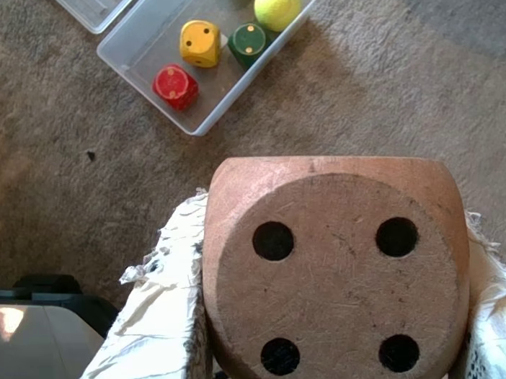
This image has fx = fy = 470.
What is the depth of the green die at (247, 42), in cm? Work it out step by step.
Physical size ≈ 5.3 cm
Edges: (234, 56), (261, 29)
Size in the image = √((261 - 234)² + (56 - 29)²) = 38 px
Depth = focal length × physical size / size in the image = 470 × 5.3 / 38 = 65.6 cm
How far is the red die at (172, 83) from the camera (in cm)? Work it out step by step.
Physical size ≈ 5.8 cm
Edges: (159, 72), (192, 101)
Size in the image = √((192 - 159)² + (101 - 72)²) = 44 px
Depth = focal length × physical size / size in the image = 470 × 5.8 / 44 = 62.0 cm
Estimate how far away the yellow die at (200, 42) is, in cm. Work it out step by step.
Physical size ≈ 6.0 cm
Edges: (200, 20), (200, 66)
Size in the image = 66 - 20 = 46 px
Depth = focal length × physical size / size in the image = 470 × 6.0 / 46 = 61.3 cm
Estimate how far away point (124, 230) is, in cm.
69.1
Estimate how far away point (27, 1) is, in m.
0.682
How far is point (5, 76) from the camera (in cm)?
68.4
